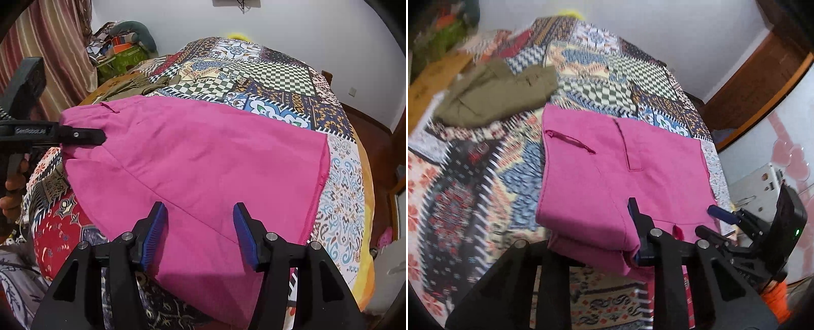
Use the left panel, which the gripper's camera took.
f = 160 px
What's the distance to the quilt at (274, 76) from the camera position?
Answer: about 0.377 m
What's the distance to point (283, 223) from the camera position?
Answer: about 0.122 m
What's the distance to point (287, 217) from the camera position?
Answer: about 0.126 m
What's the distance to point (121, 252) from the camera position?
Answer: about 0.063 m
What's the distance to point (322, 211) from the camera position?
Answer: about 0.135 m
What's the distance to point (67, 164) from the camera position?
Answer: about 0.128 m
